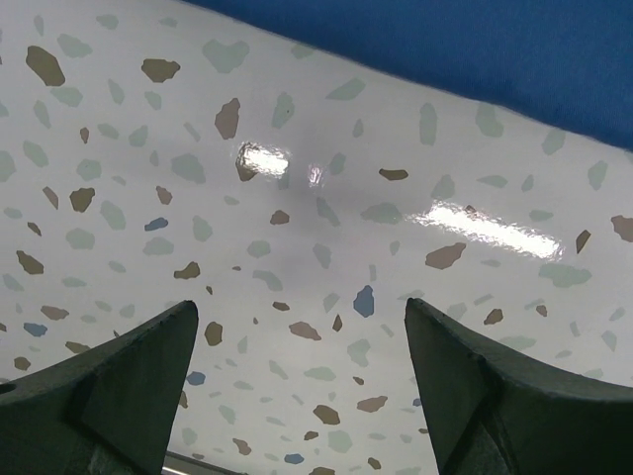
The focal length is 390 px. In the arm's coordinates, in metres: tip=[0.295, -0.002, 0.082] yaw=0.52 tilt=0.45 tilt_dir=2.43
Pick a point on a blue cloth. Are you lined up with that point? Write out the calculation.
Blue cloth: at (550, 59)
Where the gripper would land: (326, 233)
Offset right in the picture: about 0.093 m
Offset up in the picture: about 0.087 m
Picture right, in the arm's axes = (cos(yaw), sin(yaw)) = (cos(0.52), sin(0.52)) = (0.868, 0.497)
Picture up, in the arm's axes = (-sin(yaw), cos(yaw)) = (-0.497, 0.868)
Move = offset right * picture right + offset up * picture up = 0.093 * (0.868, 0.497) + 0.087 * (-0.497, 0.868) = (0.037, 0.122) m
Target = tip + move = (0.295, -0.002) + (0.037, 0.122) = (0.332, 0.120) m
Distance to move = sqrt(0.037^2 + 0.122^2) = 0.127 m
Lined up (within 0.02 m)? 0.127 >= 0.02, so no
